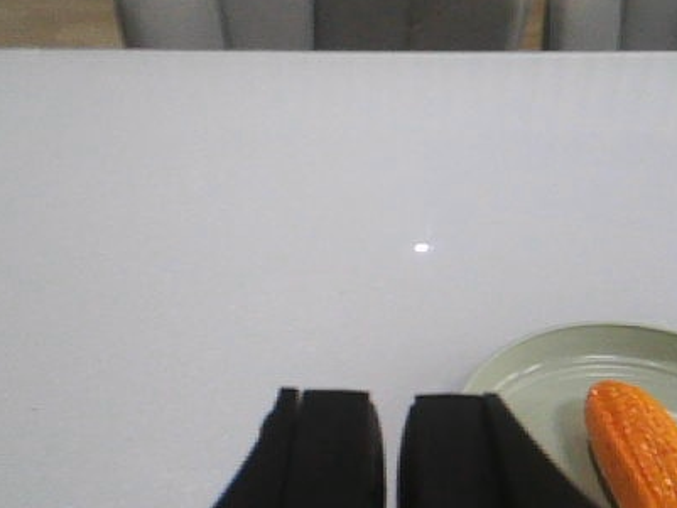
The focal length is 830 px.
Input: What's the camera depth reading for the spot at (392, 156), in meters?
Output: 0.676 metres
Input: I'd like the distance from the camera to the spot at (230, 416). I need it in meters.
Output: 0.451 metres
Input: From the camera, how far is the spot at (524, 56), in meters?
Output: 0.838 metres
Input: How far is the spot at (488, 48) from where the picture was taken, in meters?
Output: 1.009 metres
Input: Of the spot at (100, 505) and the spot at (49, 287), which has the smaller depth?
Output: the spot at (100, 505)
Input: please estimate depth for the spot at (389, 164)
I need it in meters.
Output: 0.666 metres
Input: What's the distance between the spot at (524, 56) and the spot at (100, 505), in meters?
Output: 0.618 metres
Input: How far is the spot at (488, 48) to the spot at (230, 416), in meters?
Output: 0.697 metres
